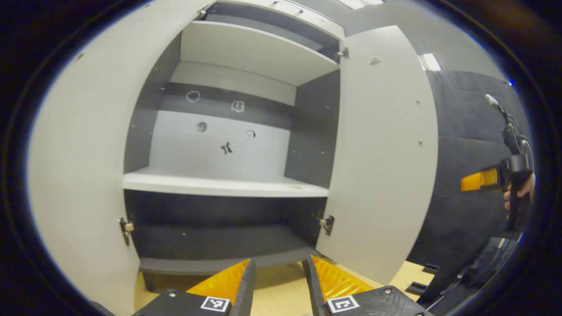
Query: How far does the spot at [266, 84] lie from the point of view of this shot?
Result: Estimated at 667 millimetres.
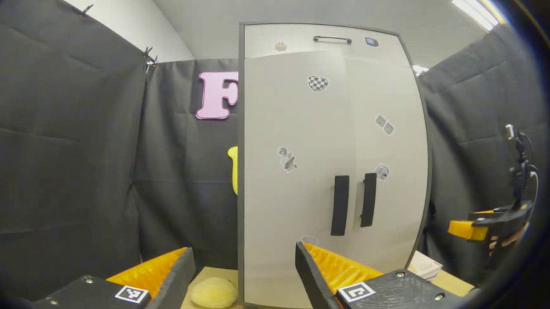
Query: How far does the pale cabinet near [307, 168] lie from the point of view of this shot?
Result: Estimated at 466 millimetres.
